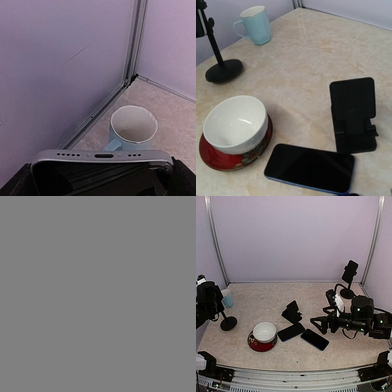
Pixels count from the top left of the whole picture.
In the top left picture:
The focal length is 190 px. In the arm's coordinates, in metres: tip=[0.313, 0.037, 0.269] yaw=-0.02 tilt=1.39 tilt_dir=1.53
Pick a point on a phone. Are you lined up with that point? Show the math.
Phone: at (99, 178)
Where the gripper would land if lowered vertically: (102, 173)
Error right in the image ~ -0.003 m
Error up in the image ~ -0.010 m
Image right, in the arm's axes = (cos(yaw), sin(yaw)) = (cos(-0.02), sin(-0.02)) = (1.000, -0.020)
Image up, in the arm's axes = (-sin(yaw), cos(yaw)) = (0.020, 1.000)
Move = error right * image right + error up * image up = -0.003 * (1.000, -0.020) + (-0.010) * (0.020, 1.000) = (-0.003, -0.010) m
Target = tip + move = (0.313, 0.037) + (-0.003, -0.010) = (0.310, 0.027) m
Length of the move = sqrt((-0.003)**2 + (-0.010)**2) = 0.010 m
Lined up (within 0.02 m)? 0.010 < 0.02, so yes
